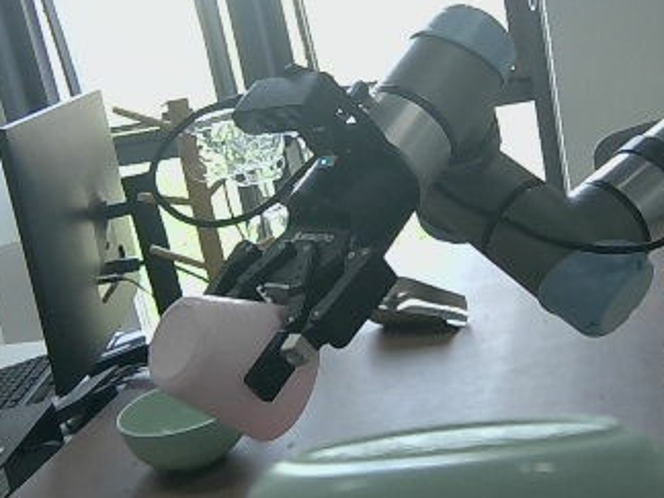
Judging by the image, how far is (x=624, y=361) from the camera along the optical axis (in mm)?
977

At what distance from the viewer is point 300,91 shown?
55.9 cm

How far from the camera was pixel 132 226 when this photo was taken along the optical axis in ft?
5.004

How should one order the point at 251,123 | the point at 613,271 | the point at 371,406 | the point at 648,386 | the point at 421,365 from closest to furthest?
1. the point at 251,123
2. the point at 613,271
3. the point at 648,386
4. the point at 371,406
5. the point at 421,365

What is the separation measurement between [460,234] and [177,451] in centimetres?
41.2

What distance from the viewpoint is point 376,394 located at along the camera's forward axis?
103.6 centimetres

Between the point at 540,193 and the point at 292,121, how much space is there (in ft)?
0.599

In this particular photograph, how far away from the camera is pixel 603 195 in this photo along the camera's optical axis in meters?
0.638

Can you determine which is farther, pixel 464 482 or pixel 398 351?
pixel 398 351

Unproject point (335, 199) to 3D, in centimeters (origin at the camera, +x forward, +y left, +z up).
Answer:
(56.3, -0.2, 2.9)

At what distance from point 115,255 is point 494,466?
1374mm

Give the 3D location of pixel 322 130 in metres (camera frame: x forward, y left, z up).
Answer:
(0.564, 0.005, 0.070)

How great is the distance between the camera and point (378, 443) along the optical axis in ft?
0.386

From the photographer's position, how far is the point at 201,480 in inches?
36.61

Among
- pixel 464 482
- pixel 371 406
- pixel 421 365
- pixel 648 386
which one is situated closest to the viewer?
pixel 464 482

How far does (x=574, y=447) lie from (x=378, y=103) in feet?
1.676

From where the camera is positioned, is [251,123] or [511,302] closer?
[251,123]

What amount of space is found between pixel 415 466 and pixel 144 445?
865 mm

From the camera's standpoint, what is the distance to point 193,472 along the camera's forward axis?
0.953 meters

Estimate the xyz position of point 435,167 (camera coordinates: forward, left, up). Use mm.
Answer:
(599, -66, 52)

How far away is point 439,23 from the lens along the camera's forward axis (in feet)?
2.078

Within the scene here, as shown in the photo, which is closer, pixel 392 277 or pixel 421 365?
pixel 392 277

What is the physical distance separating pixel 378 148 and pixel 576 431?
46.6 cm
